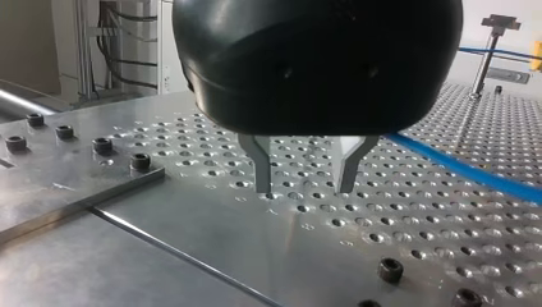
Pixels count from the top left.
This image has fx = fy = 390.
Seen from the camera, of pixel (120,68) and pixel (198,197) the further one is pixel (120,68).
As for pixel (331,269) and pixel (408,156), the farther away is pixel (408,156).
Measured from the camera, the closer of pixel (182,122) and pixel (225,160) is pixel (225,160).
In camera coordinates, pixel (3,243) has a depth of 14.8 centimeters.
